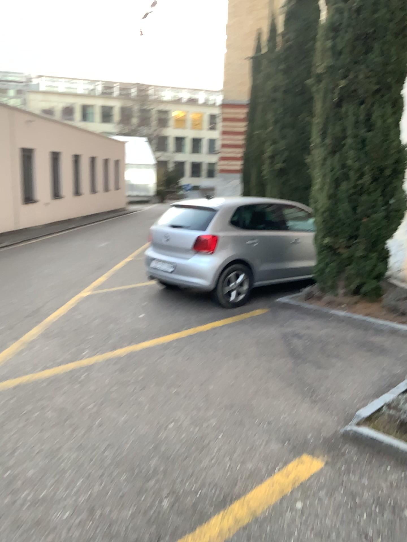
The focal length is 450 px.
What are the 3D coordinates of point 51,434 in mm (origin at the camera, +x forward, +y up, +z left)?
(2930, -1093, 981)

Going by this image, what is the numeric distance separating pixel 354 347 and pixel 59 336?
313 cm

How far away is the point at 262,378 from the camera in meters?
3.87

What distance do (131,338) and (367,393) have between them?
8.06 feet

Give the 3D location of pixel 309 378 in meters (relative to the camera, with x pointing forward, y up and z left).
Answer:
(3.88, -0.97, -0.91)

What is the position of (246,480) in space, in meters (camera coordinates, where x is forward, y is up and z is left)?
(2.46, -1.17, -0.23)

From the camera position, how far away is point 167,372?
3955 mm

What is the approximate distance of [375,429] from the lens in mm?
2932

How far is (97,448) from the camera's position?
2.77 m

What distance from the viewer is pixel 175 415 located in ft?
10.5

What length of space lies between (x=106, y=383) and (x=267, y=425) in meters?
1.39

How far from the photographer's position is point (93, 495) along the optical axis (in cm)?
235

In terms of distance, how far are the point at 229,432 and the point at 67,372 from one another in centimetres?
165

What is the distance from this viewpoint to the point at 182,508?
7.40 feet

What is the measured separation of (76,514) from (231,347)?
2.66 metres

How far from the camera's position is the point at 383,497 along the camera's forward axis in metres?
2.39

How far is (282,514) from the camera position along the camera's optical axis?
7.39 feet
